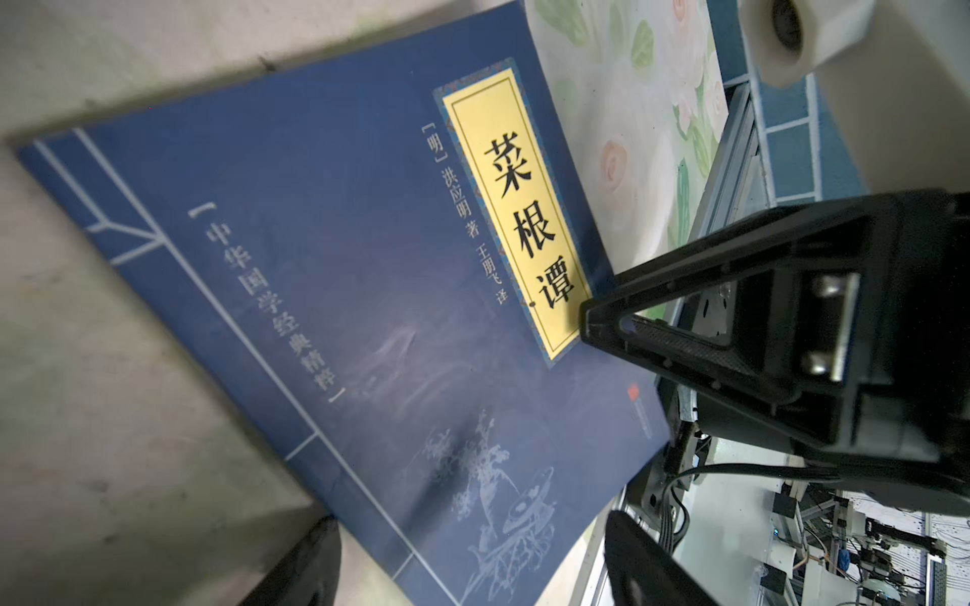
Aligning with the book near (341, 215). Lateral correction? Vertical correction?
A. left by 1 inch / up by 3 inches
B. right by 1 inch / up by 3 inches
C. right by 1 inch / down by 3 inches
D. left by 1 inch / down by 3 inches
A
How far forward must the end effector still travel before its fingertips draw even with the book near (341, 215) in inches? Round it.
1 inch
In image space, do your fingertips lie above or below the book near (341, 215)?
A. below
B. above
A
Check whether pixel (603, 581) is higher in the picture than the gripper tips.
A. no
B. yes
A
